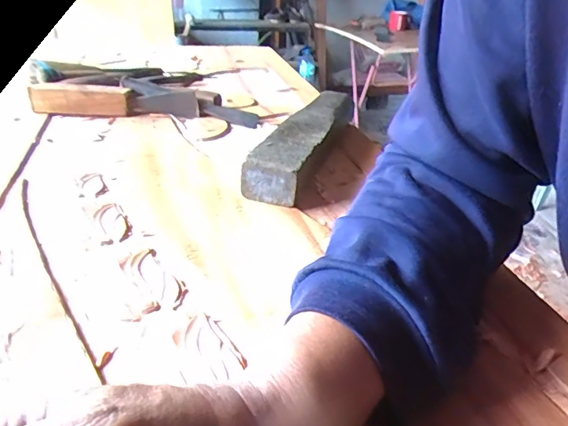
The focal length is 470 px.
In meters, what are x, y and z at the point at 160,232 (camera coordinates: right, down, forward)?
(-0.104, 0.017, 0.393)

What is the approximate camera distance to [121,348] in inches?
11.24

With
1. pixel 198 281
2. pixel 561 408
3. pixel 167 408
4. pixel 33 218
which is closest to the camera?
pixel 167 408

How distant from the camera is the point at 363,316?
21.5 centimetres

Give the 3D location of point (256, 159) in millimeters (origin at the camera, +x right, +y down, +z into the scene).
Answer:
(-26, -50, 432)

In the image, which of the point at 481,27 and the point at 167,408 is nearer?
the point at 167,408

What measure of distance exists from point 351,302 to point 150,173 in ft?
1.067

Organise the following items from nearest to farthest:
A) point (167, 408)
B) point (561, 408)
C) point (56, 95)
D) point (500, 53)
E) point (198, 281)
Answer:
point (167, 408)
point (500, 53)
point (561, 408)
point (198, 281)
point (56, 95)

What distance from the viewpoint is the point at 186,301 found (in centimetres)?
32.2

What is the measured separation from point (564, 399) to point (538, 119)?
0.519ft

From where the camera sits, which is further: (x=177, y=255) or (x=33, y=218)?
(x=33, y=218)

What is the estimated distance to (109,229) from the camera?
0.392 m

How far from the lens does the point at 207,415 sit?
155mm

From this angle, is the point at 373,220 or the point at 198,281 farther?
the point at 198,281

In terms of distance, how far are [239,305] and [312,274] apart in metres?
0.091

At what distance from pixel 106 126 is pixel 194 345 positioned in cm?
39.8

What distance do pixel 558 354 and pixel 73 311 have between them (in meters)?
0.312

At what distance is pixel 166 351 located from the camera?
11.23 inches

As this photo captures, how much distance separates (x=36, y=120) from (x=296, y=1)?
93.28 inches

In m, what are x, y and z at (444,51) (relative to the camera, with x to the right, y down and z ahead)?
(0.090, -0.091, 0.263)

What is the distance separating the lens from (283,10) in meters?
2.655

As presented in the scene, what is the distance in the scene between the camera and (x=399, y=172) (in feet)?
0.952

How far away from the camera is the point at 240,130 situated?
62.2 centimetres
